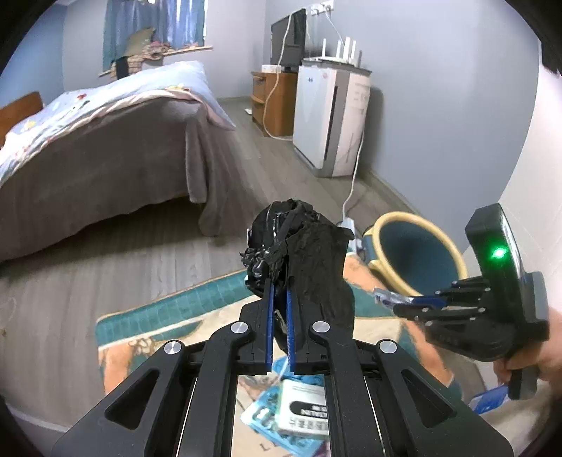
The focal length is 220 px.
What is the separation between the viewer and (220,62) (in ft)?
7.20

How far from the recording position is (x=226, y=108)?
2.30 metres

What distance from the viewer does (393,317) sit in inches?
12.10

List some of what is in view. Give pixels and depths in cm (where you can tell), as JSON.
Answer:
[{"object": "monitor", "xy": [289, 38]}, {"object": "bed", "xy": [105, 148], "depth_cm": 47.0}, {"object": "bag", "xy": [305, 260]}, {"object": "white air purifier", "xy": [330, 119], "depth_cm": 88.0}, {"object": "curtained window", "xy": [154, 31]}, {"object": "wooden nightstand", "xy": [274, 102], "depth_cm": 132.7}]

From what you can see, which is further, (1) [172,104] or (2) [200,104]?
(2) [200,104]

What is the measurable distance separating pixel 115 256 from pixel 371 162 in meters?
1.27

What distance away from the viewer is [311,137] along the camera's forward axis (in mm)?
1052

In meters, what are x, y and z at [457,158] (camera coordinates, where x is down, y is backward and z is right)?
(-0.268, -0.557, 0.643)

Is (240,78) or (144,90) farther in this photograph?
(240,78)

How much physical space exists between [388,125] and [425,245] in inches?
26.45

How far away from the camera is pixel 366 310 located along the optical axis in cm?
32.2

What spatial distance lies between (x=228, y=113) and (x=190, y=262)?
2.05m

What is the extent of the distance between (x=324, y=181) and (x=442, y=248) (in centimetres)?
72.8

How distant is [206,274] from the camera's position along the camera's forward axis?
634 millimetres

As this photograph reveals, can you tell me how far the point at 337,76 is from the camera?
2.398 feet

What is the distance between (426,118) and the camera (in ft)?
2.09

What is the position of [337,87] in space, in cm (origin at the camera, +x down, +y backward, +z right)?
(-63.2, -76.8, 24.6)

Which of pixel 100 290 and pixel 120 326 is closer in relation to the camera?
pixel 120 326
